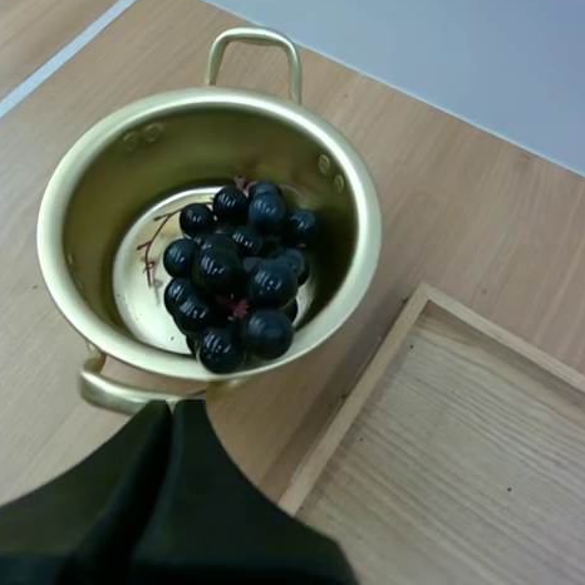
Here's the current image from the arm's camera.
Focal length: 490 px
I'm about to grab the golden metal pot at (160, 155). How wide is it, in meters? About 0.165 m.
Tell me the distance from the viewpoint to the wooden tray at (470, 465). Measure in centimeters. Roughly 24.5 cm from the viewpoint.
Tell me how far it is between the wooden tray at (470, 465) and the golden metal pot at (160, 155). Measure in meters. Around 0.239 m, point to point.
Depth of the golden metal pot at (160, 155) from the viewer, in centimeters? 29.2 cm, roughly.
